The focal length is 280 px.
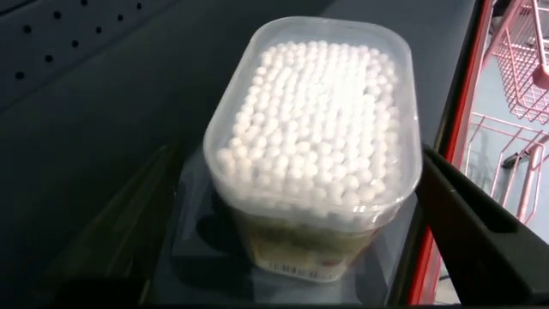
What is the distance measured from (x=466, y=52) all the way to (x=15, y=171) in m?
0.366

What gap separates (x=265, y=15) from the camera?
0.313m

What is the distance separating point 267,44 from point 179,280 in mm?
127

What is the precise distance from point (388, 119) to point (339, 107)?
1.8cm

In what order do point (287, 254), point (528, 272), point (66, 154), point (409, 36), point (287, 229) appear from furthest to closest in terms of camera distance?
point (409, 36) > point (66, 154) > point (287, 254) > point (287, 229) > point (528, 272)

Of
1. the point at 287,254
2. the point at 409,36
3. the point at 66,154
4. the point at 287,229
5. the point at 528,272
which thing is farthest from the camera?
the point at 409,36

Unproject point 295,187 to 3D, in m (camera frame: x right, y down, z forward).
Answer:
(0.006, 0.009, 0.090)

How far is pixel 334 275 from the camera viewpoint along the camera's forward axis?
13.8 cm

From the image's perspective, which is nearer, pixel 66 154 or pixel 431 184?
pixel 431 184

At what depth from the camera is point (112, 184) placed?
0.190m

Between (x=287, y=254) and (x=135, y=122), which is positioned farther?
(x=135, y=122)

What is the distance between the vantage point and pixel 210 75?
24.9 cm

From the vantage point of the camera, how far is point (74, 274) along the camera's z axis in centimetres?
6.9

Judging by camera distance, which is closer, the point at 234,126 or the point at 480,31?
the point at 234,126

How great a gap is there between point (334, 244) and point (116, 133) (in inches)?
7.50

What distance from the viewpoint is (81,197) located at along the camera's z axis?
0.184m

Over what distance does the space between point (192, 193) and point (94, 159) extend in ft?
0.271

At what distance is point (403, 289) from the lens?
146 mm

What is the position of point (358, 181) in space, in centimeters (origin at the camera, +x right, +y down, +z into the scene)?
(2.6, 0.7, 9.0)

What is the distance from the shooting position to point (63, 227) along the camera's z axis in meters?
0.173

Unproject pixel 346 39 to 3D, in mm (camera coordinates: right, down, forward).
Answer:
(32, -54, 127)

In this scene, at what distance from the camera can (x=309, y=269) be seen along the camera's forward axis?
130 mm

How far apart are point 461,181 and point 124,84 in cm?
25.8
